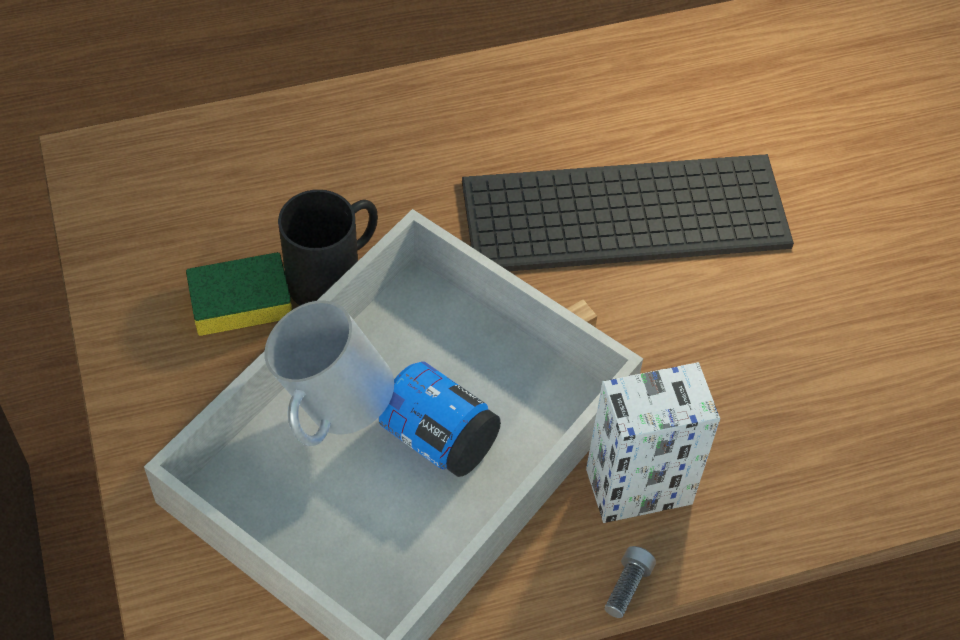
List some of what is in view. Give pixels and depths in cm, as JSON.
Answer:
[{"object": "keyboard", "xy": [626, 213], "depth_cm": 167.5}, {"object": "mug", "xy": [320, 229], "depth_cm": 161.3}]

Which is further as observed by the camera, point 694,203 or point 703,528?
point 694,203

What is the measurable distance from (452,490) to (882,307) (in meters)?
0.523

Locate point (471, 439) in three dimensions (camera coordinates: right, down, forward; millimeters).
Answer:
(-8, 115, 1442)

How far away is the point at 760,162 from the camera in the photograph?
1722 mm

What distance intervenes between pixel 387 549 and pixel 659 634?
2.830 feet

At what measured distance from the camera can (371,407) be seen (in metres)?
1.441

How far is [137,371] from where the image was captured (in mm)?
1561

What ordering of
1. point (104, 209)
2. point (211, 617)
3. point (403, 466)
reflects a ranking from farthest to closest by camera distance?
point (104, 209), point (403, 466), point (211, 617)

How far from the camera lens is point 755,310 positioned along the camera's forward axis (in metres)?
1.627

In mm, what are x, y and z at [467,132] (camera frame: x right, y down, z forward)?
(-15, -221, 1757)

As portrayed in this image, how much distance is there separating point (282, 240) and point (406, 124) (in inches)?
11.53

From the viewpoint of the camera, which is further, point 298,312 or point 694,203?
point 694,203

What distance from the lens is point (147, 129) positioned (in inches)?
68.71

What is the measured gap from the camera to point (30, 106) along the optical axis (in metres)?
2.737

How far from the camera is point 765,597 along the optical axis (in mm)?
2239

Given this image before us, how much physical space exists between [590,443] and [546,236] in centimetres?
26.4

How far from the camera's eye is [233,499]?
147.9 centimetres
